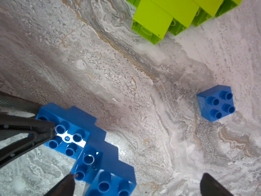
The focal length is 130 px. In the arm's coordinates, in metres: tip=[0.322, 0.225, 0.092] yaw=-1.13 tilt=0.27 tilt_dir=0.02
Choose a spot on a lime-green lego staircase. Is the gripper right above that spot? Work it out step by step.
Lime-green lego staircase: at (171, 11)
Spot straight below the gripper: (135, 174)
Error right in the image ≈ 0.033 m
Error up in the image ≈ 0.122 m
Image right, in the arm's axes = (cos(yaw), sin(yaw)) = (cos(-1.13), sin(-1.13)) = (0.427, -0.904)
Image up, in the arm's axes = (-sin(yaw), cos(yaw)) = (0.904, 0.427)
Move = error right · image right + error up · image up = 0.033 · (0.427, -0.904) + 0.122 · (0.904, 0.427) = (0.124, 0.022) m
New position = tip + move = (0.322, 0.225) + (0.124, 0.022) = (0.446, 0.247) m
Length of the move = √(0.124² + 0.022²) = 0.126 m
Lined up (within 0.02 m)? 0.126 ≥ 0.02, so no
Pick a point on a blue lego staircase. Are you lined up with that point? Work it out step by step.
Blue lego staircase: at (102, 154)
Spot straight below the gripper: (135, 174)
Error right in the image ≈ -0.026 m
Error up in the image ≈ 0.011 m
Image right, in the arm's axes = (cos(yaw), sin(yaw)) = (cos(-1.13), sin(-1.13)) = (0.427, -0.904)
Image up, in the arm's axes = (-sin(yaw), cos(yaw)) = (0.904, 0.427)
Move = error right · image right + error up · image up = -0.026 · (0.427, -0.904) + 0.011 · (0.904, 0.427) = (-0.001, 0.028) m
New position = tip + move = (0.322, 0.225) + (-0.001, 0.028) = (0.321, 0.253) m
Length of the move = √((-0.001)² + 0.028²) = 0.028 m
Lined up (within 0.02 m)? 0.028 ≥ 0.02, so no
